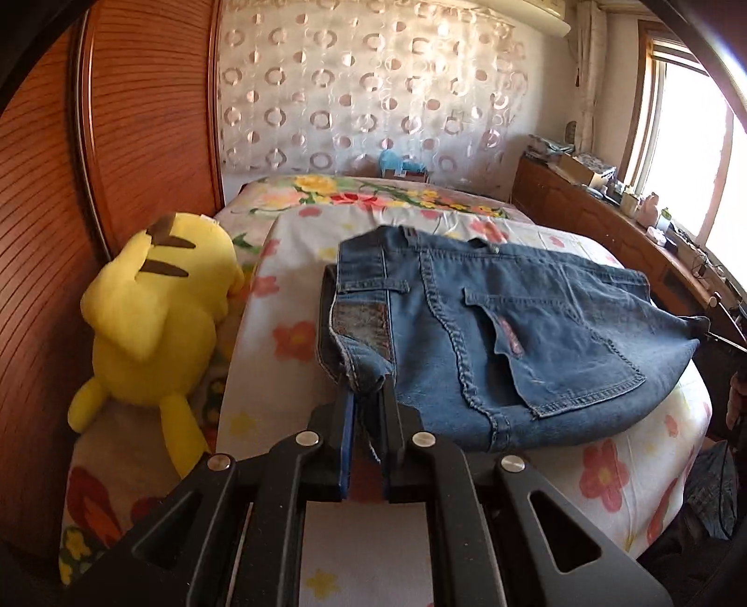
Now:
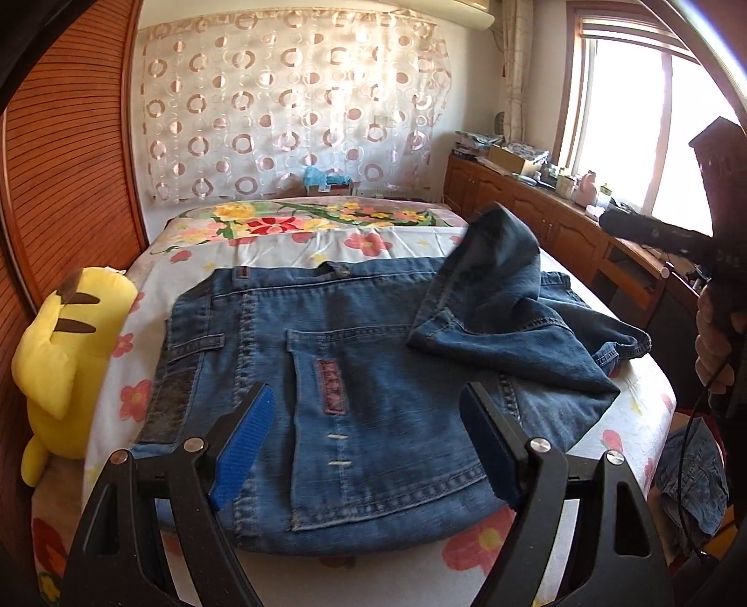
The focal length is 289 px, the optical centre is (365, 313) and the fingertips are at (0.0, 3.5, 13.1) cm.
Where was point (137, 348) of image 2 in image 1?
[286, 290]
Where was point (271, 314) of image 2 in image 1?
[445, 273]
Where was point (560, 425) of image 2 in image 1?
[660, 373]
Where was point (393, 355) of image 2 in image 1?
[544, 321]
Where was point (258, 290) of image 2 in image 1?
[431, 251]
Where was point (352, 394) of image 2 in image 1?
[523, 343]
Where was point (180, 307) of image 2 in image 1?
[346, 254]
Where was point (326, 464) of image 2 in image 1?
[531, 381]
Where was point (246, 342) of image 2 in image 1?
[431, 292]
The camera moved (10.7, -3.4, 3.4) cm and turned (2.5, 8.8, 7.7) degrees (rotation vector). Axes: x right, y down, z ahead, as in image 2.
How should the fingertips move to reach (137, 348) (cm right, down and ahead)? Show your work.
Same point in image 1: (286, 290)
Lens distortion: too large to triangulate
Estimated depth ≈ 21.1 cm
Right of the camera ≈ -21.8 cm
Down from the camera ≈ 3.4 cm
Offset = (right, down, depth) - fingertips = (-21.8, 3.4, 21.1) - (0.0, 3.5, 13.1) = (-21.8, -0.1, 8.0) cm
Between the fingers? no
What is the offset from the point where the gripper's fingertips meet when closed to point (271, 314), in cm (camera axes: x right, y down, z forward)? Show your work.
Same point in image 1: (445, 273)
Lens distortion: small
Without the rotation = (445, 273) rotated by (-2.5, -8.8, -7.7) degrees = (394, 280)
Disparity in x = 394 - 271 = 123 px
Pixels from centre = 394 - 365 = 29 px
Depth = (focal length * move right - pixels from centre * move ahead) / disparity = (289 * 10.7 - 29 * 3.4) / 123 = (3092.3 - 98.6) / 123 = 2993.7 / 123 = 24.3 cm
Right of the camera ≈ -8.2 cm
Down from the camera ≈ 0.1 cm
Offset = (right, down, depth) - fingertips = (-8.2, 0.1, 24.3) - (0.0, 3.5, 13.1) = (-8.2, -3.4, 11.2) cm
Between the fingers? no
